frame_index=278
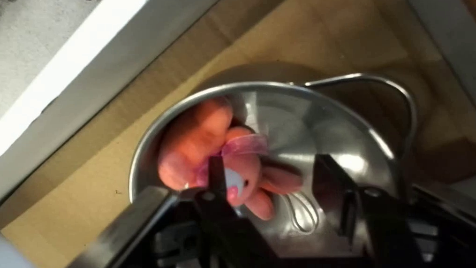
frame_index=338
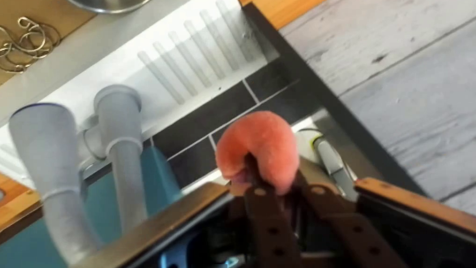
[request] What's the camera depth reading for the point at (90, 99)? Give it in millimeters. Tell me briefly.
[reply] Maybe 348 millimeters.
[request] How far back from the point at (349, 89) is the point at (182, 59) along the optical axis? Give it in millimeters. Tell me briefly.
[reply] Looks like 66 millimeters.
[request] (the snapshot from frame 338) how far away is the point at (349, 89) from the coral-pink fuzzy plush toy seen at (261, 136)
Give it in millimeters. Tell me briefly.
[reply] approx 165 millimeters
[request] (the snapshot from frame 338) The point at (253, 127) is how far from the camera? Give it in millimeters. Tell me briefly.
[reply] Roughly 153 millimeters.
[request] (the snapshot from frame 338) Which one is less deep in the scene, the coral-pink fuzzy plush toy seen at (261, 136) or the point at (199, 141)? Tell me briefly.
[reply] Pretty sure it's the coral-pink fuzzy plush toy seen at (261, 136).
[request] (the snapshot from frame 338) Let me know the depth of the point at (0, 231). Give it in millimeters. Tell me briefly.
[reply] 433 millimeters or so.
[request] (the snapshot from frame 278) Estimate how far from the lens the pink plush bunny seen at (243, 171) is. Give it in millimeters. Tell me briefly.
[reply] Roughly 177 millimeters from the viewpoint.
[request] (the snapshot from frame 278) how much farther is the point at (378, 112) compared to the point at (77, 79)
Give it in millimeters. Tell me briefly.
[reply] By about 45 millimeters.
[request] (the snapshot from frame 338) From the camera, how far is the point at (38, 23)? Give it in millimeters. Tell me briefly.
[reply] Close to 365 millimeters.
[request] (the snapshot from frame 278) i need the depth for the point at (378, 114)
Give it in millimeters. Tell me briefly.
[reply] 176 millimeters from the camera.
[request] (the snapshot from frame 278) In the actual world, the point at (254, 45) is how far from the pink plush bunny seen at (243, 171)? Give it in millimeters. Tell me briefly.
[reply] They're about 65 millimeters apart.
